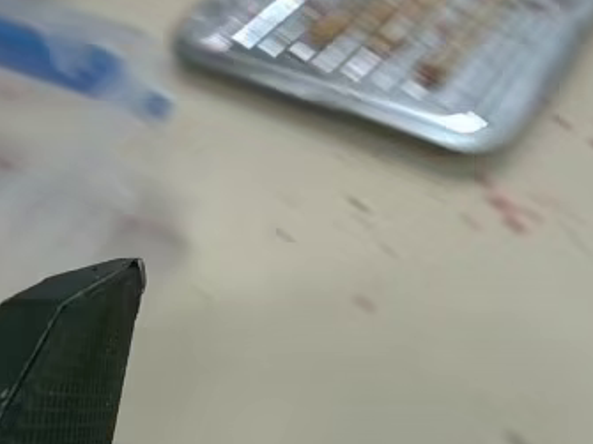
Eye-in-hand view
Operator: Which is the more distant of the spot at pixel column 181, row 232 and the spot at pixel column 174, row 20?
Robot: the spot at pixel column 174, row 20
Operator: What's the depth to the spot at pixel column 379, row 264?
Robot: 18.3cm
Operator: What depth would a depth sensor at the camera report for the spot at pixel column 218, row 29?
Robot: 27.7cm
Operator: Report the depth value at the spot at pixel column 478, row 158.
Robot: 20.3cm
